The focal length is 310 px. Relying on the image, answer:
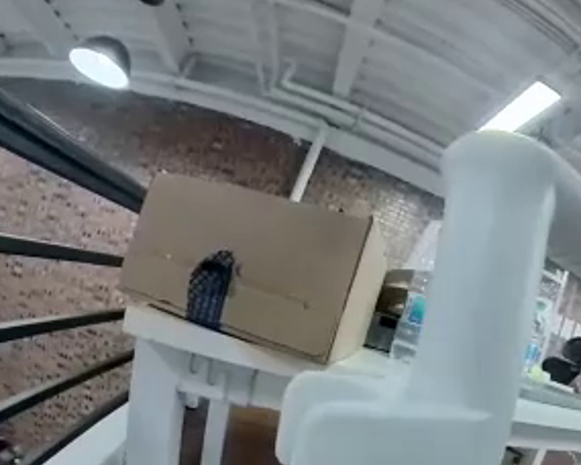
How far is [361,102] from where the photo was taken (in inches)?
133.88

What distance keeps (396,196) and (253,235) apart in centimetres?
327.9

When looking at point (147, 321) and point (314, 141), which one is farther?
point (314, 141)

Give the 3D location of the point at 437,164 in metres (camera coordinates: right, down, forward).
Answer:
(1.541, -0.831, 3.244)

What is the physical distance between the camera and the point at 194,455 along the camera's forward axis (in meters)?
1.140

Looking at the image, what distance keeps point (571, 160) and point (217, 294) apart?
11.255ft

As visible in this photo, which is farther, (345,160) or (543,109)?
(345,160)

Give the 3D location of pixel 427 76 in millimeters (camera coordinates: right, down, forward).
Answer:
(1086, -1458, 2600)

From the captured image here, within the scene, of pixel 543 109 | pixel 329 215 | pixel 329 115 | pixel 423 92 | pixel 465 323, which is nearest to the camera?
pixel 465 323

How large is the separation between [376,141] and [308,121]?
0.746 m

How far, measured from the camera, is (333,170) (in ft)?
11.199

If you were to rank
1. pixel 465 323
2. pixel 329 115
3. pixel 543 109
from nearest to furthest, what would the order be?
pixel 465 323 → pixel 543 109 → pixel 329 115

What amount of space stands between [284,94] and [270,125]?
0.402 m

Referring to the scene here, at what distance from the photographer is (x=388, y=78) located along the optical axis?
2881 millimetres

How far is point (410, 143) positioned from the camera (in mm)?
3154

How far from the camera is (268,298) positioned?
273 mm

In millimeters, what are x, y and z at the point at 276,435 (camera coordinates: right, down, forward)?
(-144, 1061, 1469)

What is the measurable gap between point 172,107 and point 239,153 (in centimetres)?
100.2

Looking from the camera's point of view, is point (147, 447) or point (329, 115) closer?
point (147, 447)

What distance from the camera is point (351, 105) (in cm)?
298.5

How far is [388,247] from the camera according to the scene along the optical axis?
3.210m

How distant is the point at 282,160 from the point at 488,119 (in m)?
2.077

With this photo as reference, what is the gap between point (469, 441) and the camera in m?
0.043
